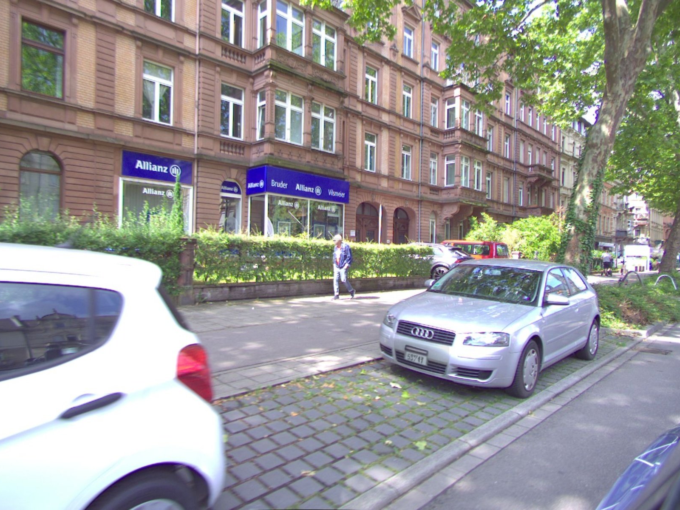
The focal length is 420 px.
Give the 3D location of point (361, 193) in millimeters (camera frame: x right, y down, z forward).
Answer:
(1180, -3256, 23204)

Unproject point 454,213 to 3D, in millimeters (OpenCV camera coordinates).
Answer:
(7708, -2715, 29225)

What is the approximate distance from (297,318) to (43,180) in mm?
10426

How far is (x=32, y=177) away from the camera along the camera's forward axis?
41.8 feet

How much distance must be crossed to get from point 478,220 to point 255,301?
2638 cm

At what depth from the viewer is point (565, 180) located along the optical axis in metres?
48.7

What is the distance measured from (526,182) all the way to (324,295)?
3353 centimetres

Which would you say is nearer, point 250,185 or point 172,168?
point 172,168

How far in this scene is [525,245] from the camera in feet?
87.0

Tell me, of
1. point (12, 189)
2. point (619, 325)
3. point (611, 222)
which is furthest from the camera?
point (611, 222)

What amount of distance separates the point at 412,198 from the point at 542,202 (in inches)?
868

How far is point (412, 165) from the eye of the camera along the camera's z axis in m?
27.0

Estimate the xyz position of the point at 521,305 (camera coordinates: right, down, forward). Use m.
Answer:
(2.05, 0.55, 4.97)

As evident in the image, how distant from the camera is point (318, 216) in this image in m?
20.6

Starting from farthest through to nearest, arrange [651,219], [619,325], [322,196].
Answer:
[651,219] > [322,196] > [619,325]

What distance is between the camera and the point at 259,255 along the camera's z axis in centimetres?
1082

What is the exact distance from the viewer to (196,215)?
1594cm

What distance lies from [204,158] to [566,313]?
45.7 ft

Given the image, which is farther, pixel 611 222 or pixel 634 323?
pixel 611 222

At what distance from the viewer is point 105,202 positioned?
44.4 feet

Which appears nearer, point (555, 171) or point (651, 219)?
point (555, 171)

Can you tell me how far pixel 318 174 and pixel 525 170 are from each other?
27.2 metres

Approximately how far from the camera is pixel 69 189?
12828mm
